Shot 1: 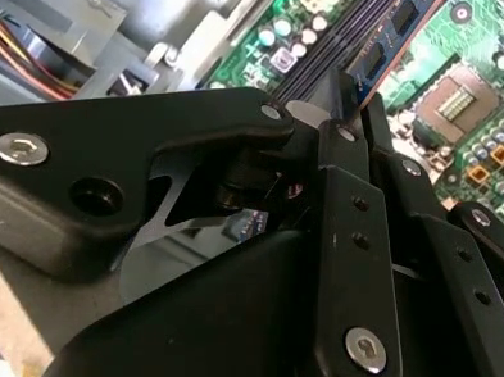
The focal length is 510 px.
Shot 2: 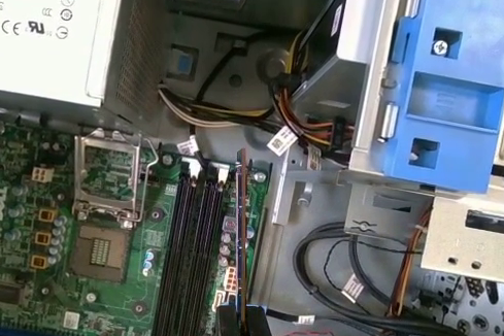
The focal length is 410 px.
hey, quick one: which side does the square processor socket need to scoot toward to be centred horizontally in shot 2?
right
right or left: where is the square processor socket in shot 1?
right
